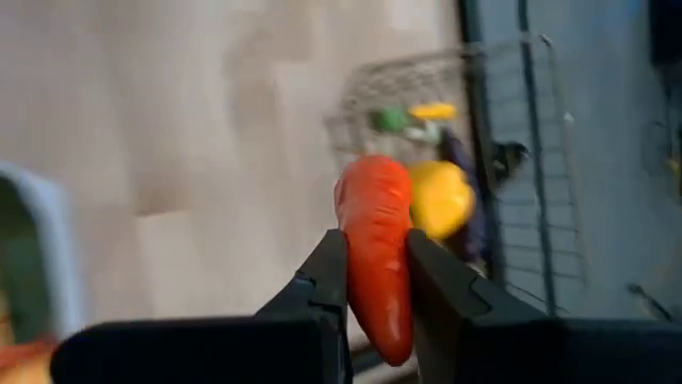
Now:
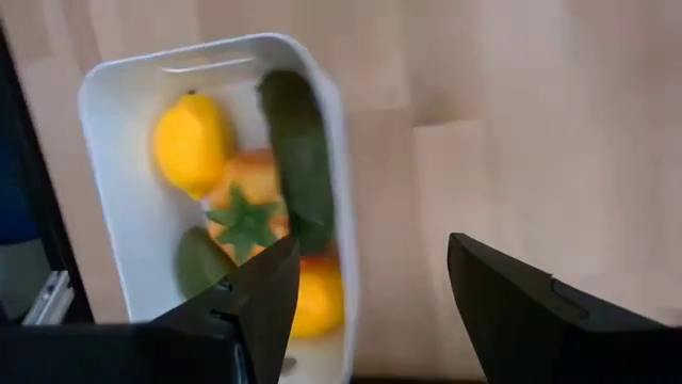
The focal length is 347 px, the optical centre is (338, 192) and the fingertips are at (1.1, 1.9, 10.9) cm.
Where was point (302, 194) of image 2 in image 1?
[23, 292]
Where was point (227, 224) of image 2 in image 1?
out of view
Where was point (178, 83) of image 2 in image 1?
out of view
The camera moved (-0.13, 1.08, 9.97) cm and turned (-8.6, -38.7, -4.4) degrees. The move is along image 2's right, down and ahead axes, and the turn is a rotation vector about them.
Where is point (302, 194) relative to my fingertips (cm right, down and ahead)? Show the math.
In image 1: (23, 292)
Lens distortion: small, but the point shifts too little to triangulate reliably
Depth by eye ≈ 18.0 cm
Right of the camera = (x − centre x) × depth / focal length = (302 − 338) × 18.0 / 347 = -1.9 cm
Down from the camera = (y − centre y) × depth / focal length = (194 − 192) × 18.0 / 347 = 0.1 cm
Offset = (right, down, depth) − fingertips = (-1.9, 0.1, 18.0) − (1.1, 1.9, 10.9) = (-3.0, -1.8, 7.1) cm
Between the fingers? no
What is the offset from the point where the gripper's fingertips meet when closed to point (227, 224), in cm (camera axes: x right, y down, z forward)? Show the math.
In image 1: out of view, so can't triangulate
Depth by eye ≈ 20.2 cm
Right of the camera = (x − centre x) × depth / focal length = (227 − 338) × 20.2 / 347 = -6.5 cm
Down from the camera = (y − centre y) × depth / focal length = (224 − 192) × 20.2 / 347 = 1.9 cm
Offset = (right, down, depth) − fingertips = (-6.5, 1.9, 20.2) − (1.1, 1.9, 10.9) = (-7.6, 0.0, 9.3) cm
Between the fingers? no
